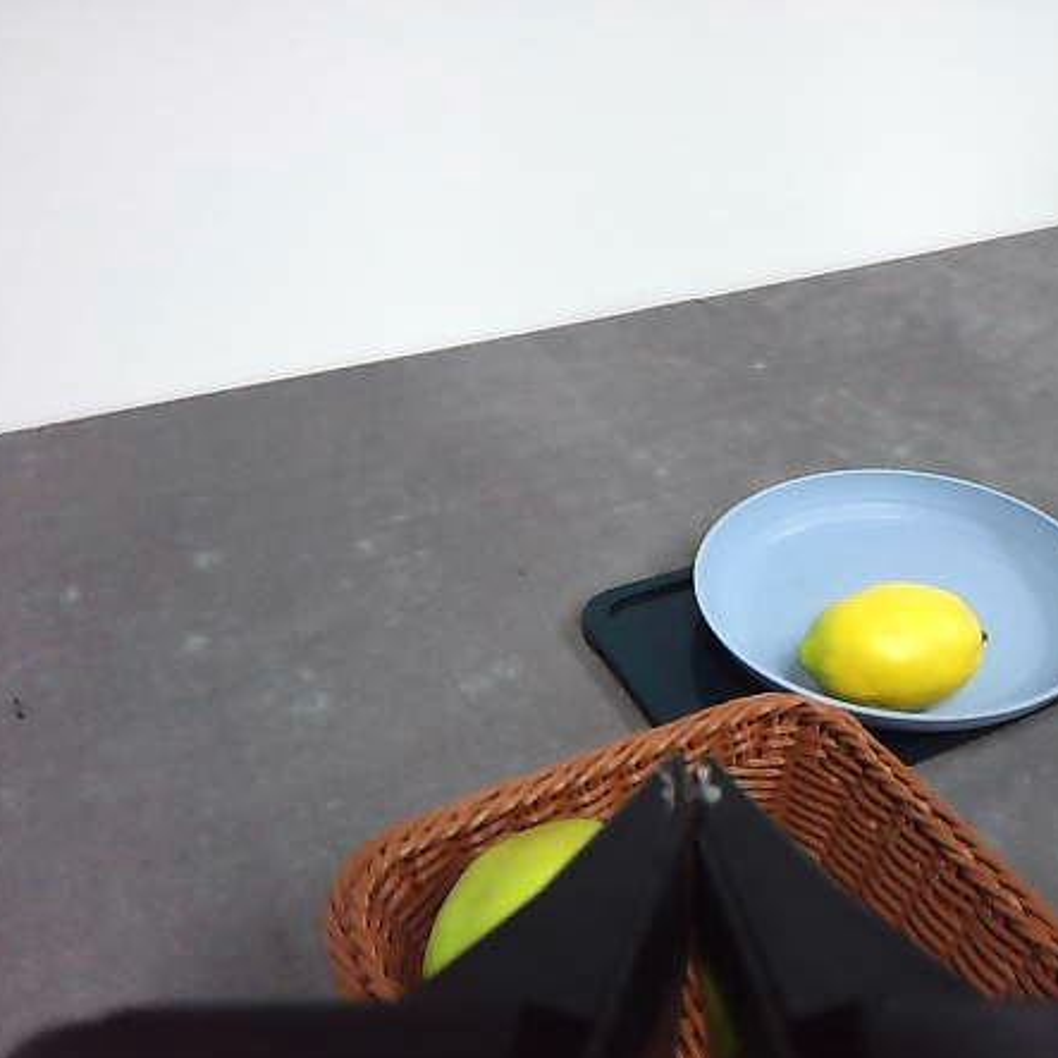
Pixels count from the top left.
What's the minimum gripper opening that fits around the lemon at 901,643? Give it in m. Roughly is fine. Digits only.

0.08

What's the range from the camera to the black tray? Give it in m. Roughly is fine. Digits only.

0.55

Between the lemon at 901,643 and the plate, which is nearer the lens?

lemon

